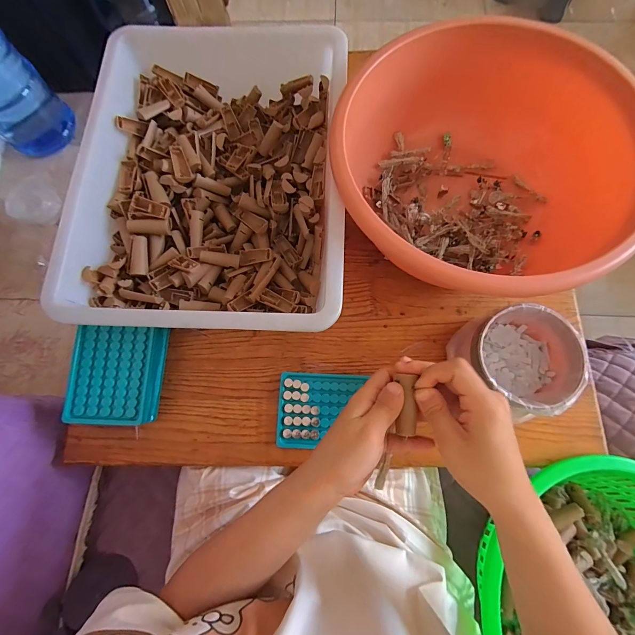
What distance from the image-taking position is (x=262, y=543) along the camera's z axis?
265 mm

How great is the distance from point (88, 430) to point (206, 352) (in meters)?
0.182

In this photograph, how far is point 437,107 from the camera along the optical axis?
0.463 m

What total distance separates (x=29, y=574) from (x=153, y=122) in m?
0.589

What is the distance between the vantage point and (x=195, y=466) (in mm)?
425

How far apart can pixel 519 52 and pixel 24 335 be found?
1.312m

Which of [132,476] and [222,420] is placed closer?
[222,420]

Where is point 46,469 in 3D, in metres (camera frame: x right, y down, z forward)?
(-0.342, 0.191, 0.407)

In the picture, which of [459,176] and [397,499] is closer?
[397,499]

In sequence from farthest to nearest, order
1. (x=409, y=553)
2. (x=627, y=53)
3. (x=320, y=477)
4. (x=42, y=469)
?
(x=627, y=53), (x=42, y=469), (x=409, y=553), (x=320, y=477)

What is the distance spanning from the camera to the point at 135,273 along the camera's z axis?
400 mm

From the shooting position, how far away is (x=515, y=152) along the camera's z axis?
18.46 inches

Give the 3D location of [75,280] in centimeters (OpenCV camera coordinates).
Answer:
(-27.6, -4.2, 36.9)

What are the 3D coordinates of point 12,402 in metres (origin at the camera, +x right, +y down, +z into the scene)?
(-0.363, 0.101, 0.385)

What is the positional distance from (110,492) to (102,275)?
1.109 feet

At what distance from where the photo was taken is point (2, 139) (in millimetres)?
1080

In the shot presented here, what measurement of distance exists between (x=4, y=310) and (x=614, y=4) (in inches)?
95.04

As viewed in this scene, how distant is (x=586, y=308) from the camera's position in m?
0.993

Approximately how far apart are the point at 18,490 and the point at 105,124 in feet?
1.491

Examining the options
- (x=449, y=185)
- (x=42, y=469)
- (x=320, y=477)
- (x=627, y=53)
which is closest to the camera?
(x=320, y=477)

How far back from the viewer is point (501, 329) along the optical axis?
42.1cm

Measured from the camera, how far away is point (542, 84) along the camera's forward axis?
0.406m

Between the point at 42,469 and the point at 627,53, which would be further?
the point at 627,53
